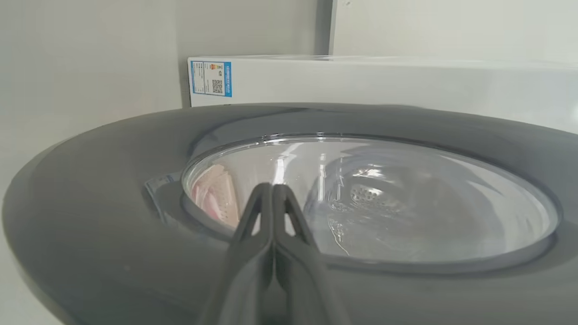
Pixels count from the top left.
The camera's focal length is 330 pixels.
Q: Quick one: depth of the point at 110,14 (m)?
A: about 0.481 metres
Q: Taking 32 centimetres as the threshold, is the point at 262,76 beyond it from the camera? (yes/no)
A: yes
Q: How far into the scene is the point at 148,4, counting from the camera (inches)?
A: about 21.3 inches
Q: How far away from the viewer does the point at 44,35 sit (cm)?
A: about 40.1 centimetres
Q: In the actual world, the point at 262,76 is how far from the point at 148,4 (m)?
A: about 0.238 metres
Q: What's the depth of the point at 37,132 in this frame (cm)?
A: about 42.6 centimetres
